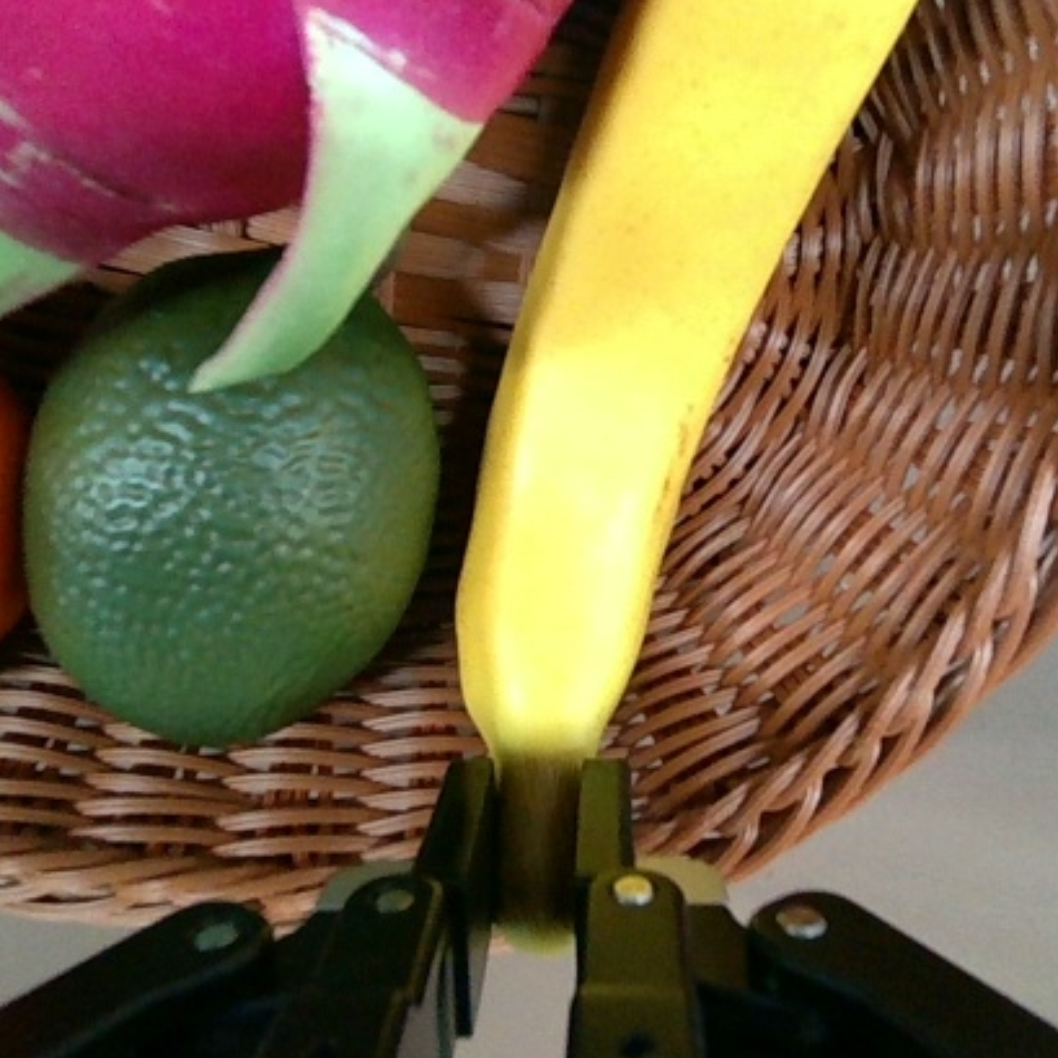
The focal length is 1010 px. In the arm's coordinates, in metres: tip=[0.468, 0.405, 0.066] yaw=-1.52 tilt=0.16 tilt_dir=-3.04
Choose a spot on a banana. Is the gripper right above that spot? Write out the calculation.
Banana: at (673, 322)
Spot straight below the gripper: (538, 815)
Error right in the image ≈ 0.022 m
Error up in the image ≈ 0.081 m
Image right, in the arm's axes = (cos(yaw), sin(yaw)) = (cos(-1.52), sin(-1.52)) = (0.051, -0.999)
Image up, in the arm's axes = (-sin(yaw), cos(yaw)) = (0.999, 0.051)
Move = error right × image right + error up × image up = 0.022 × (0.051, -0.999) + 0.081 × (0.999, 0.051) = (0.082, -0.018) m
Goal = tip + move = (0.468, 0.405) + (0.082, -0.018) = (0.550, 0.387) m
Length of the move = √(0.082² + (-0.018)²) = 0.084 m
Lined up (within 0.02 m)? 0.084 ≥ 0.02, so no
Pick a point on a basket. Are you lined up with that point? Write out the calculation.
Basket: at (935, 477)
Spot straight below the gripper: (538, 815)
Error right in the image ≈ 0.067 m
Error up in the image ≈ 0.052 m
Image right, in the arm's axes = (cos(yaw), sin(yaw)) = (cos(-1.52), sin(-1.52)) = (0.051, -0.999)
Image up, in the arm's axes = (-sin(yaw), cos(yaw)) = (0.999, 0.051)
Move = error right × image right + error up × image up = 0.067 × (0.051, -0.999) + 0.052 × (0.999, 0.051) = (0.055, -0.064) m
Goal = tip + move = (0.468, 0.405) + (0.055, -0.064) = (0.523, 0.341) m
Length of the move = √(0.055² + (-0.064)²) = 0.084 m
Lined up (within 0.02 m)? 0.084 ≥ 0.02, so no
